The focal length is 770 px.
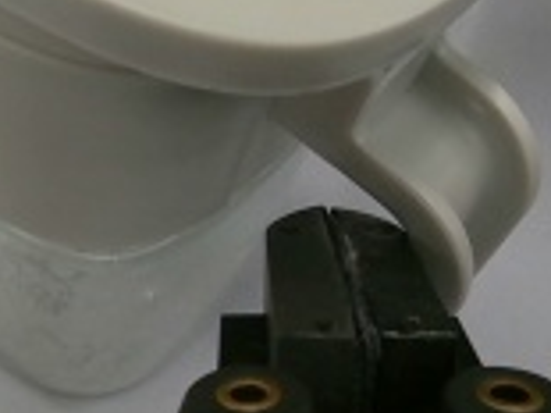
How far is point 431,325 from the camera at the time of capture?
0.085 meters

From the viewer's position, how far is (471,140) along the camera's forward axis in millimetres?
100

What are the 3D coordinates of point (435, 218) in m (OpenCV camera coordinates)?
(0.020, 0.002, 0.097)

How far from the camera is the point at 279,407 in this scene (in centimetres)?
7.4

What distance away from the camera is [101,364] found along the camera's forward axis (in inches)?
6.07

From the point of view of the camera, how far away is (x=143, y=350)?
159mm

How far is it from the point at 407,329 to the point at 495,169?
0.093 ft

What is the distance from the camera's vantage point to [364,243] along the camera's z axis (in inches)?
4.26

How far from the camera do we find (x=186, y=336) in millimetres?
170

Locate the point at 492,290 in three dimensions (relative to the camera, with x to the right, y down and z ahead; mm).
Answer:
(55, 21, 195)

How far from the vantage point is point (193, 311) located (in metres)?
0.170

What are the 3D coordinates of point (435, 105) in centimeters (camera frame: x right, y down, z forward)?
(2.0, -1.3, 9.9)

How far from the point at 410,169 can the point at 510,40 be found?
0.526 ft

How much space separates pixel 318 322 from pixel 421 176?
25mm

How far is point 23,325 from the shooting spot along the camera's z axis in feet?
0.478
